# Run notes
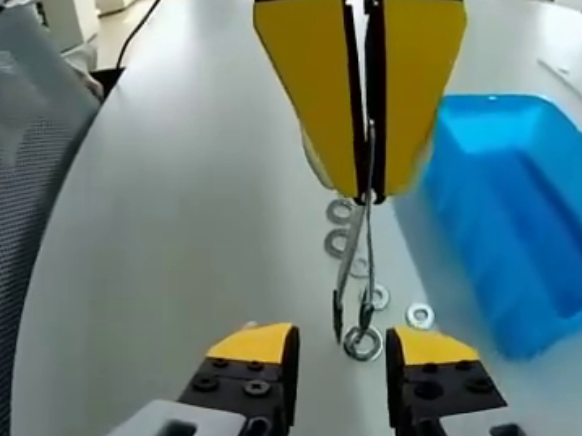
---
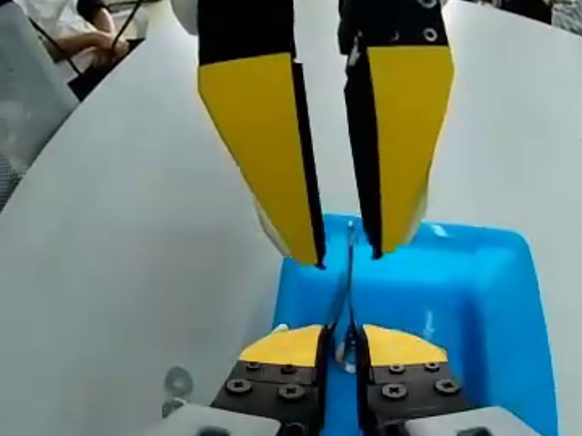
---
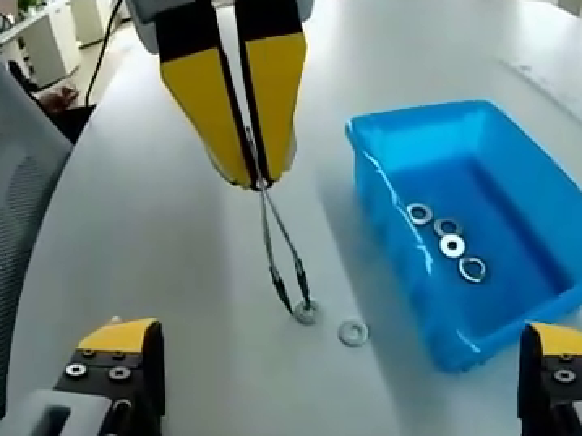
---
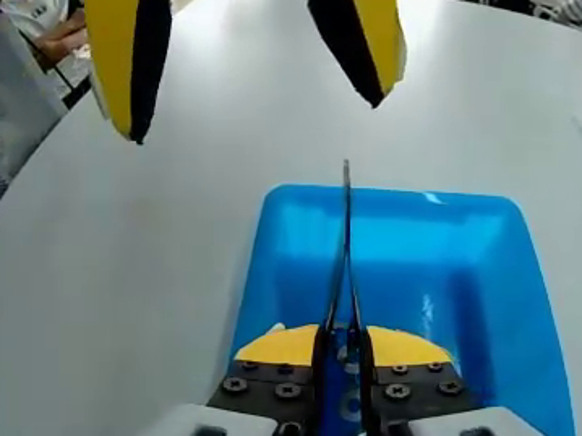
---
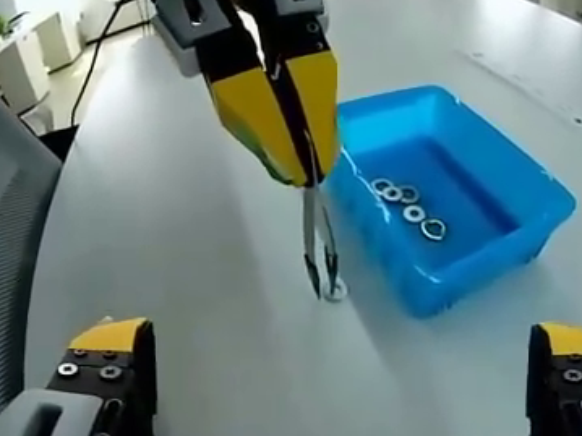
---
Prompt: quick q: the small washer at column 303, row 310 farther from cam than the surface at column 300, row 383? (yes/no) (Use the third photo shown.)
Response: Yes.

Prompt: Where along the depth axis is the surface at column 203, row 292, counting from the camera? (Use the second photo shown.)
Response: About 19.7 centimetres.

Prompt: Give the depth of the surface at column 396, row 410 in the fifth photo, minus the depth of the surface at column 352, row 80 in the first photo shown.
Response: 8.5 centimetres.

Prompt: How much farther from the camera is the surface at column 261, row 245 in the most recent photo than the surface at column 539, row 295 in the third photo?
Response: 7.5 centimetres.

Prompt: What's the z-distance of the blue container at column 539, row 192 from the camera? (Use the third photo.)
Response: About 18.4 centimetres.

